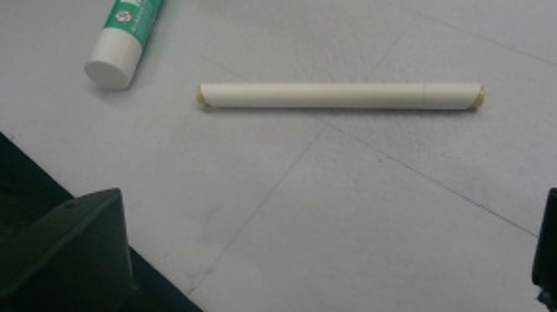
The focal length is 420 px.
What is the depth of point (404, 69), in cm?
22.5
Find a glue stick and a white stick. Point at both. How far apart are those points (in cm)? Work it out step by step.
Glue stick: at (111, 67), depth ≈ 23.2 cm
White stick: at (221, 96), depth ≈ 22.3 cm
Offset across the image ≈ 6.6 cm
Depth offset = 23.2 - 22.3 = 0.9 cm
Distance = √(offset across the image² + depth offset²) = √(6.6² + 0.9²) = 6.7 cm
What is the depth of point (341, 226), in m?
0.190
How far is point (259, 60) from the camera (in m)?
0.244
